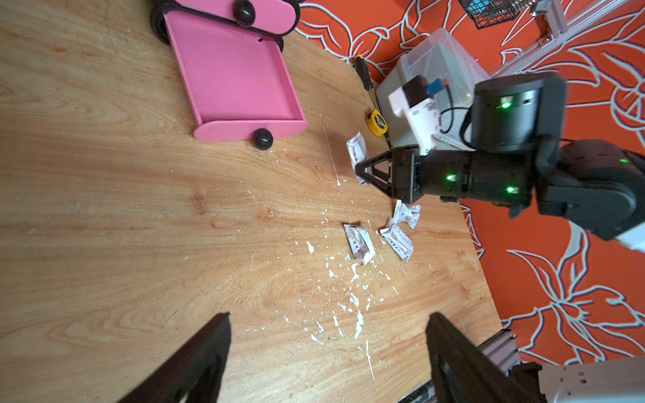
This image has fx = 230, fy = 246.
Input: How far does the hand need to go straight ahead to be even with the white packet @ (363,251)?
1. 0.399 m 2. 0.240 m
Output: 2
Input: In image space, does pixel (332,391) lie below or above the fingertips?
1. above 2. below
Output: 2
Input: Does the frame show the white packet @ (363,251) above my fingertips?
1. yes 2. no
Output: 1
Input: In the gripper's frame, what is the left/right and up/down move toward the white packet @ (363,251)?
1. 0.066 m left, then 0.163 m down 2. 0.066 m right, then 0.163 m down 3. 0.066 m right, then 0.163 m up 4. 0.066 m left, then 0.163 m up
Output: 2
